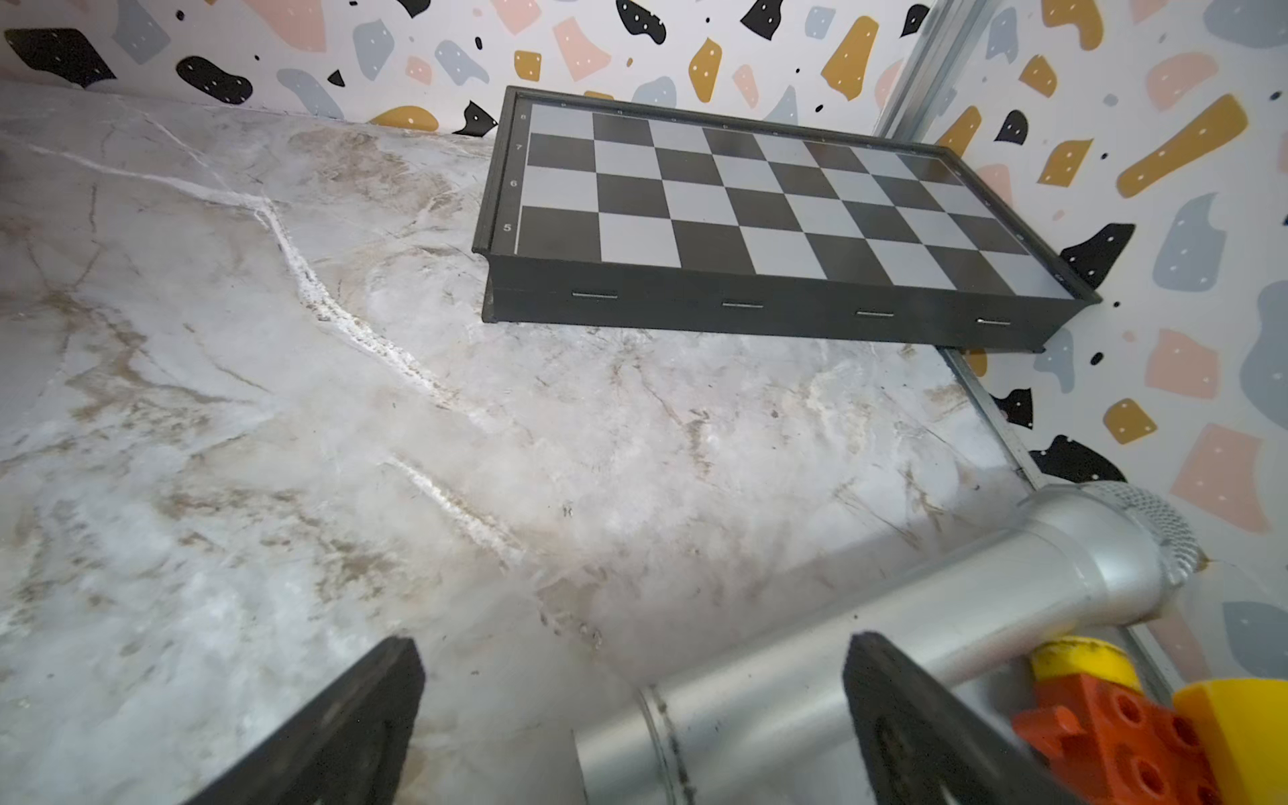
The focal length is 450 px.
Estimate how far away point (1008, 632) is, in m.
0.14
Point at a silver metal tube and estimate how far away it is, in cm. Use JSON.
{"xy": [1080, 565], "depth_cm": 15.3}
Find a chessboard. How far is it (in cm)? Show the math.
Pixel: (673, 219)
Edges: (484, 201), (1081, 280)
Size in pixels = √((1081 - 484)² + (280 - 201)²) = 602 px
Actual size ≈ 35.4 cm
Depth = focal length × actual size / size in pixels = 450 × 35.4 / 602 = 26.5 cm
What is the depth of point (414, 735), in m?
0.13
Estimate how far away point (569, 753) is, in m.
0.14
